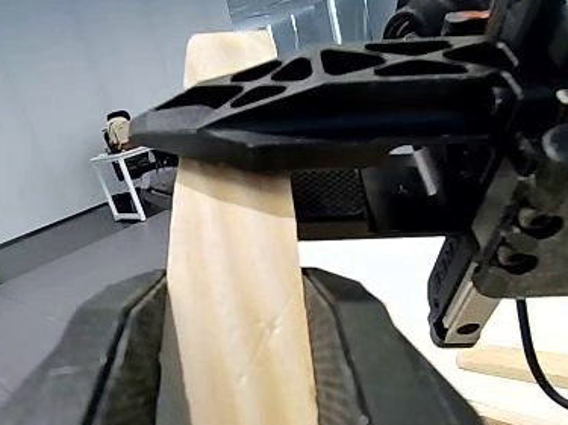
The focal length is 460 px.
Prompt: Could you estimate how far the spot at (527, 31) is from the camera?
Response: Approximately 11.0 cm.

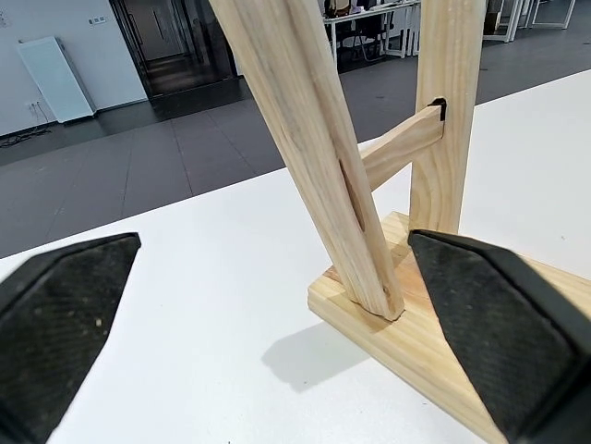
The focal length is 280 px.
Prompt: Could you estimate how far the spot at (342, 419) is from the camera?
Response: Approximately 18.2 cm.

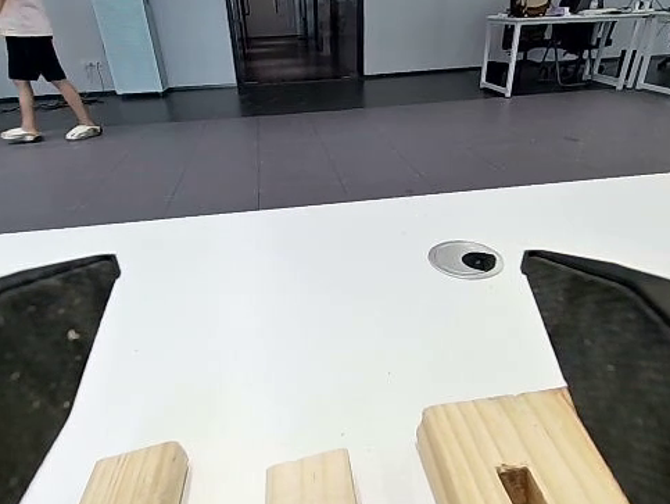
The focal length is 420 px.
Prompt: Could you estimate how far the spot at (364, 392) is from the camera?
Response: Approximately 24.8 cm.

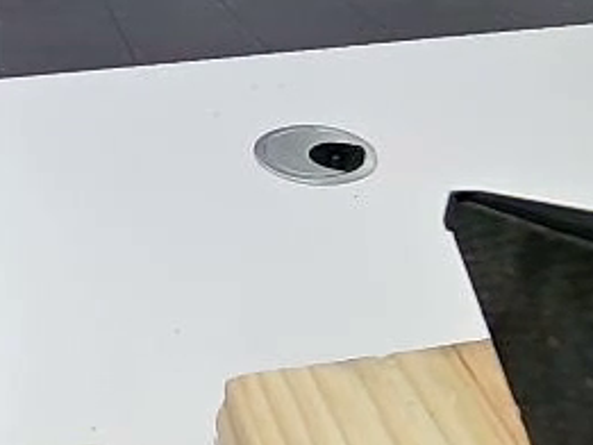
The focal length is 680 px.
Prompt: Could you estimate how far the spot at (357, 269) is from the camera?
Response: Approximately 30.0 cm.

